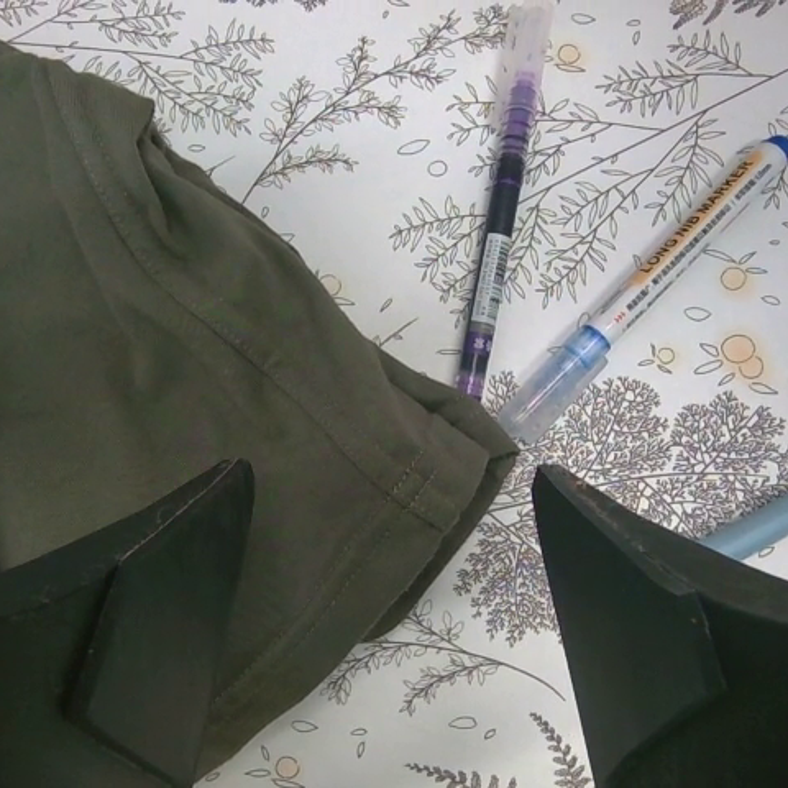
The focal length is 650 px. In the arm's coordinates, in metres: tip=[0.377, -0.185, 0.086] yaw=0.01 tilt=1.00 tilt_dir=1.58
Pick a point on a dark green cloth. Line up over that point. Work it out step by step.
Dark green cloth: at (105, 332)
Spot straight below the gripper: (391, 478)
Error right in the picture ≈ -0.086 m
Error up in the picture ≈ 0.043 m
Picture right, in the arm's axes = (cos(yaw), sin(yaw)) = (cos(0.01), sin(0.01)) = (1.000, 0.010)
Picture up, in the arm's axes = (-sin(yaw), cos(yaw)) = (-0.010, 1.000)
Move = error right × picture right + error up × picture up = -0.086 × (1.000, 0.010) + 0.043 × (-0.010, 1.000) = (-0.086, 0.042) m
Target = tip + move = (0.377, -0.185) + (-0.086, 0.042) = (0.291, -0.143) m
Distance to move = √((-0.086)² + 0.042²) = 0.096 m
Lined up before moving (within 0.02 m)? 0.096 ≥ 0.02, so no
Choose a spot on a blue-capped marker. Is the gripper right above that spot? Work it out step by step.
Blue-capped marker: at (558, 384)
Spot straight below the gripper: (391, 478)
Error right in the picture ≈ 0.053 m
Error up in the picture ≈ 0.030 m
Picture right, in the arm's axes = (cos(yaw), sin(yaw)) = (cos(0.01), sin(0.01)) = (1.000, 0.010)
Picture up, in the arm's axes = (-sin(yaw), cos(yaw)) = (-0.010, 1.000)
Move = error right × picture right + error up × picture up = 0.053 × (1.000, 0.010) + 0.030 × (-0.010, 1.000) = (0.053, 0.031) m
Target = tip + move = (0.377, -0.185) + (0.053, 0.031) = (0.430, -0.154) m
Distance to move = √(0.053² + 0.031²) = 0.061 m
Lined up (within 0.02 m)? 0.061 ≥ 0.02, so no
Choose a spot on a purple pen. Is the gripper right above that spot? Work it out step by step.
Purple pen: at (521, 56)
Spot straight below the gripper: (391, 478)
Error right in the picture ≈ 0.042 m
Error up in the picture ≈ 0.143 m
Picture right, in the arm's axes = (cos(yaw), sin(yaw)) = (cos(0.01), sin(0.01)) = (1.000, 0.010)
Picture up, in the arm's axes = (-sin(yaw), cos(yaw)) = (-0.010, 1.000)
Move = error right × picture right + error up × picture up = 0.042 × (1.000, 0.010) + 0.143 × (-0.010, 1.000) = (0.041, 0.143) m
Target = tip + move = (0.377, -0.185) + (0.041, 0.143) = (0.418, -0.042) m
Distance to move = √(0.041² + 0.143²) = 0.149 m
Lined up (within 0.02 m)? 0.149 ≥ 0.02, so no
